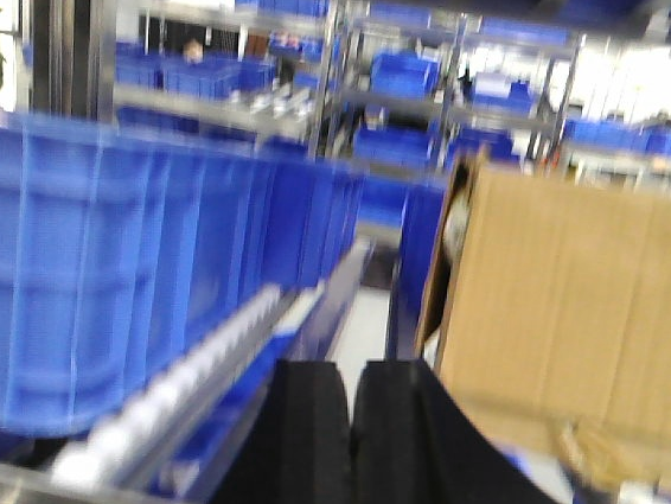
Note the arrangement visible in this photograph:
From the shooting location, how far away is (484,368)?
0.392m

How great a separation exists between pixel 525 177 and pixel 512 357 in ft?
0.384

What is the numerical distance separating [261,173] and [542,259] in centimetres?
31.6

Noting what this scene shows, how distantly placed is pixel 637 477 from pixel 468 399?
0.114m

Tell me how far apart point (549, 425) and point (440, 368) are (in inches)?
3.07

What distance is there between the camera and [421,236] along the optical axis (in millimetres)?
724

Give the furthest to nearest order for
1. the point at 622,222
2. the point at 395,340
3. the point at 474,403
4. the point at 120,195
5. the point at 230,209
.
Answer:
1. the point at 395,340
2. the point at 230,209
3. the point at 474,403
4. the point at 622,222
5. the point at 120,195

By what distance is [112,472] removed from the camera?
0.327 m

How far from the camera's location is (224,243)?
534 mm

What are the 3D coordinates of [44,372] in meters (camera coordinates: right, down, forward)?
(-0.152, 0.063, 0.319)

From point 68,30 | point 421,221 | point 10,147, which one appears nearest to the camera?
point 10,147

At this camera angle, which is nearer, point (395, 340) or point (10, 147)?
point (10, 147)

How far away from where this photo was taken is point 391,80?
2646 mm

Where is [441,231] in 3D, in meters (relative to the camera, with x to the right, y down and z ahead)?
(0.073, -0.014, 0.406)

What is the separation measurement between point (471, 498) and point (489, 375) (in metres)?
0.333

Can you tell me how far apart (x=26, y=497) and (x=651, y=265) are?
0.353 meters

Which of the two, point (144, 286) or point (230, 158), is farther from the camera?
point (230, 158)

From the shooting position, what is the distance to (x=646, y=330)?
368 millimetres

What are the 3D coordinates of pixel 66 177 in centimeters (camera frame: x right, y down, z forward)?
(-13.2, -3.7, 29.8)

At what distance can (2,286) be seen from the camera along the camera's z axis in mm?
312

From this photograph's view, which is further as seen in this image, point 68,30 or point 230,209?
point 68,30

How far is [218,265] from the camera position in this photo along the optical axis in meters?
0.527

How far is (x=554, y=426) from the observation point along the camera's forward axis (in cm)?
38.9
